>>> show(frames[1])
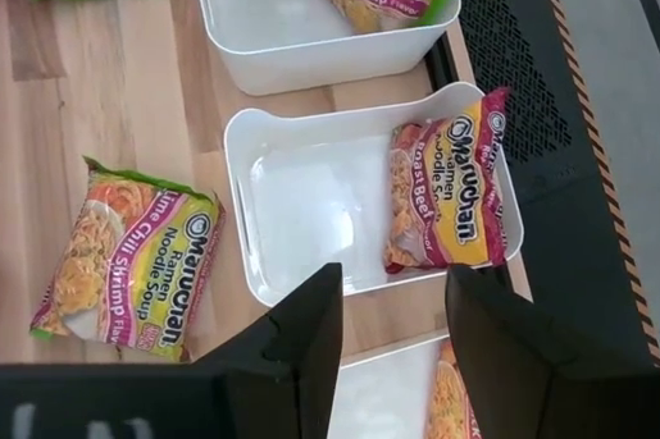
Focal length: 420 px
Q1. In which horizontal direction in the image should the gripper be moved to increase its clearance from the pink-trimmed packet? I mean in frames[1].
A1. Left.

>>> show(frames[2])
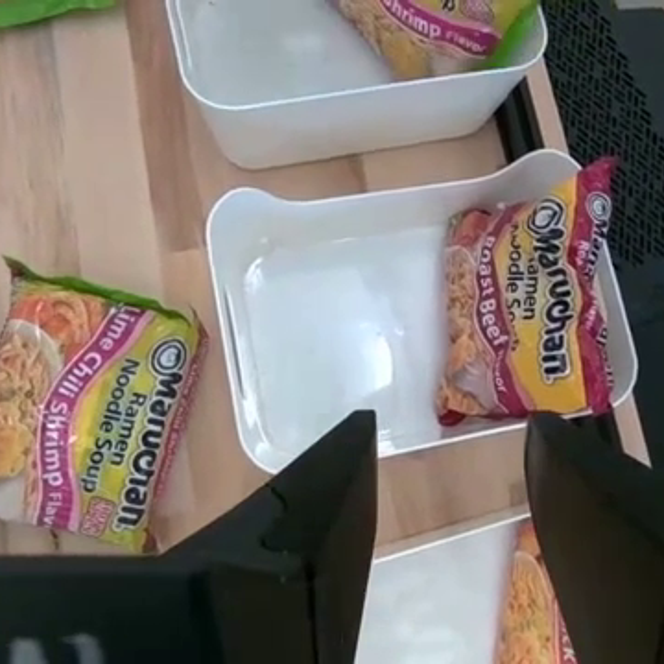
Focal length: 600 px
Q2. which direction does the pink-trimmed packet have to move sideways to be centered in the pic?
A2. Left.

